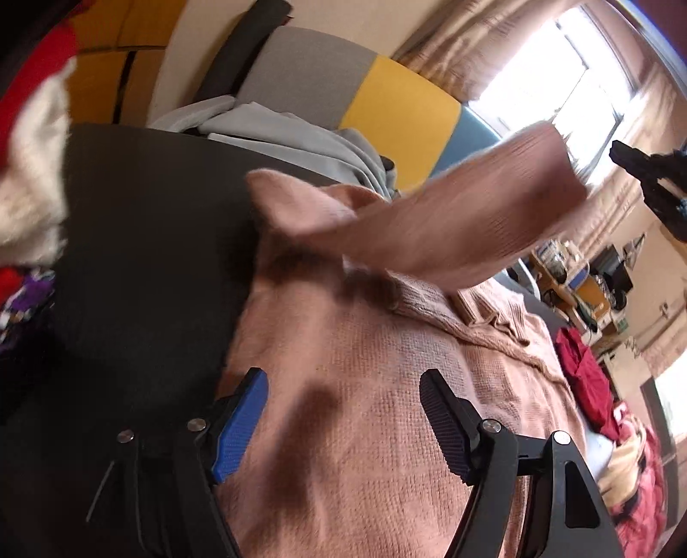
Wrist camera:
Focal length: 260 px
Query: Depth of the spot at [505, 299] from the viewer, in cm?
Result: 35.7 centimeters.
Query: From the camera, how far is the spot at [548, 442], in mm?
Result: 63 millimeters.
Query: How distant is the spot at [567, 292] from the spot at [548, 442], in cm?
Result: 167.1 centimeters.
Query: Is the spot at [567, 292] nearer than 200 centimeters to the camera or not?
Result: Yes.
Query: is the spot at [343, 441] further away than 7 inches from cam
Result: No.
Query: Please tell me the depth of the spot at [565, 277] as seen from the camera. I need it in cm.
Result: 103.1 centimeters.
